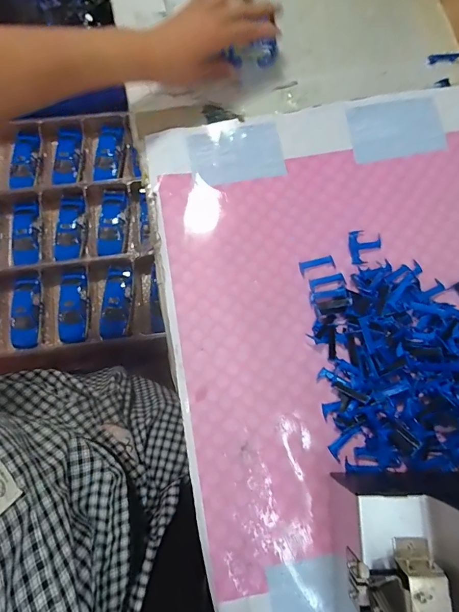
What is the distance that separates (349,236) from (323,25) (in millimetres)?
296

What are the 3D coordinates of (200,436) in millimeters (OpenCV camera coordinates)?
(-28, 129, 367)

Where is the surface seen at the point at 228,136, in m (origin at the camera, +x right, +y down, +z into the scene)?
(-0.002, -0.200, 0.439)

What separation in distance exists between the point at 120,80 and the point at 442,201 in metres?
0.378

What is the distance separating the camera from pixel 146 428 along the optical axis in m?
0.493

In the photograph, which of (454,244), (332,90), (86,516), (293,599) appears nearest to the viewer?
(293,599)

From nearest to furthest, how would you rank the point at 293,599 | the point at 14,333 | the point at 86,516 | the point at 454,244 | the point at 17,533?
the point at 17,533 < the point at 293,599 < the point at 86,516 < the point at 454,244 < the point at 14,333

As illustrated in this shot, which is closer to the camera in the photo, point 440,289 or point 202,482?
point 202,482

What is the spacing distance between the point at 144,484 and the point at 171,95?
0.473m

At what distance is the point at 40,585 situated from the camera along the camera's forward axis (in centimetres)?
25.0

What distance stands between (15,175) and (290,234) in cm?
60.4

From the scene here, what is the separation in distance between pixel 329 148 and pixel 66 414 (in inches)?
17.85

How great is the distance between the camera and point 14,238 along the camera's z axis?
0.694 m

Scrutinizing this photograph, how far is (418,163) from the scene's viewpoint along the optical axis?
0.431 meters

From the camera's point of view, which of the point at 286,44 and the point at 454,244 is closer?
the point at 454,244

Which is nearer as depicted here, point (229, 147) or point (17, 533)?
point (17, 533)

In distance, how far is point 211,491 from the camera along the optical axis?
1.157 feet

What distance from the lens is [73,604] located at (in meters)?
0.265

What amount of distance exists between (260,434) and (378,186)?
30.4 centimetres

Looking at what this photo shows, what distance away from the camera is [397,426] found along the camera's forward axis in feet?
1.180

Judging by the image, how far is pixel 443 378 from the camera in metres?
0.360

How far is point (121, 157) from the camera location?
2.440 feet

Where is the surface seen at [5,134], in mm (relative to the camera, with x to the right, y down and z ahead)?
(-457, -349, 757)
